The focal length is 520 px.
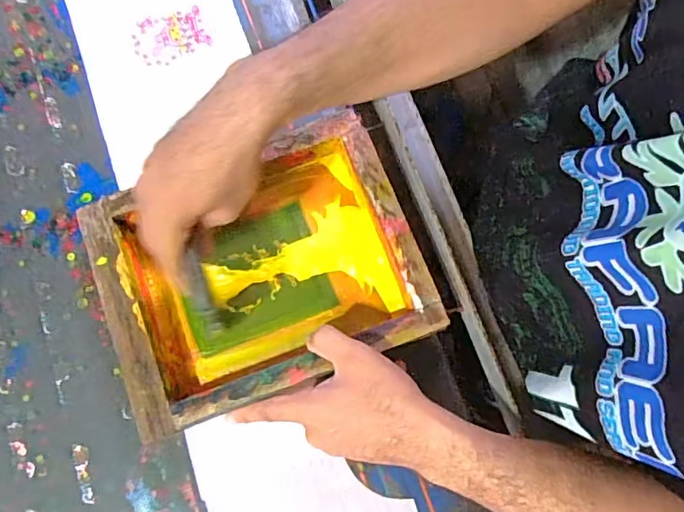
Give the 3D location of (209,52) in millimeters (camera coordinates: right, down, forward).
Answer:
(-136, -209, 537)

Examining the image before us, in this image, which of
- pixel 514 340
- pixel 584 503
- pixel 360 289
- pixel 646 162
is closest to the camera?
pixel 646 162

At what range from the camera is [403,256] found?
44.7 centimetres

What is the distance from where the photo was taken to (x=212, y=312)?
1.565ft

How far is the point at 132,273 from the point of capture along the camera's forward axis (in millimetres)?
452

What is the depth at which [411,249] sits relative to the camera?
1.471 ft

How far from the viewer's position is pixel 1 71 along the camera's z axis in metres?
0.53

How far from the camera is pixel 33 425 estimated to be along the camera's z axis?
18.18 inches

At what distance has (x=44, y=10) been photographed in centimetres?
54.6

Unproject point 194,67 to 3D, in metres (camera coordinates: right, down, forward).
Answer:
(-0.151, -0.193, 0.535)

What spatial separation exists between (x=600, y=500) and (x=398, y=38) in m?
0.34

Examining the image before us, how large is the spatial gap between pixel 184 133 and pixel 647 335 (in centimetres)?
31.0

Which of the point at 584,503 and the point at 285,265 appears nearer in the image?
the point at 584,503

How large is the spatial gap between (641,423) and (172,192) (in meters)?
0.32

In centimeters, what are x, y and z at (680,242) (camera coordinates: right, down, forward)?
(15.4, -0.6, 23.7)

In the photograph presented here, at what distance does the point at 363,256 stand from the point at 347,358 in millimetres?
116

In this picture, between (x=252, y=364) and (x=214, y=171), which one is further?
(x=252, y=364)

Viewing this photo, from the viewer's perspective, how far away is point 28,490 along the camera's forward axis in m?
0.45

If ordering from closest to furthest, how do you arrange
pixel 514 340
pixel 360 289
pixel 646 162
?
pixel 646 162, pixel 514 340, pixel 360 289

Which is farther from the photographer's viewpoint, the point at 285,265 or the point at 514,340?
the point at 285,265

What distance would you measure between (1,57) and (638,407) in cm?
63.6

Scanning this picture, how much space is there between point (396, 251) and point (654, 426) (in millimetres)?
228

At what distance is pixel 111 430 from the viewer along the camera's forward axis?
18.16 inches
